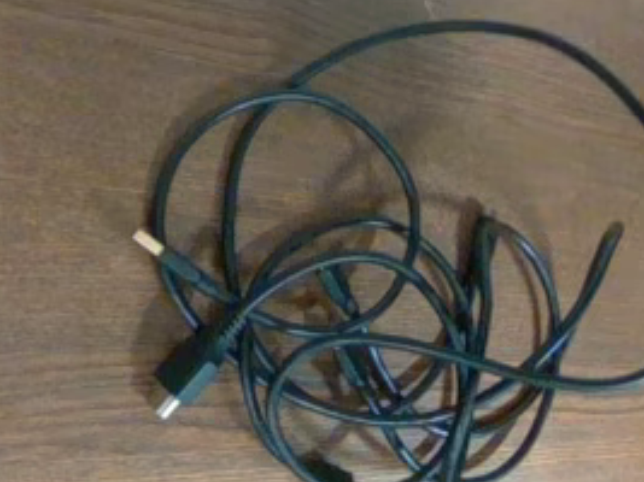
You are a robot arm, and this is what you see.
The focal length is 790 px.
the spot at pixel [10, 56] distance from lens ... 31.2 centimeters
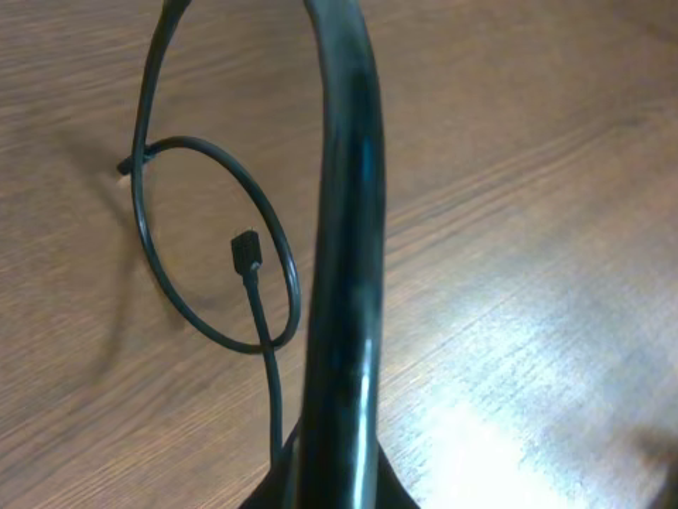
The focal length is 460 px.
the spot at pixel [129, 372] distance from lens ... 25.7 centimeters
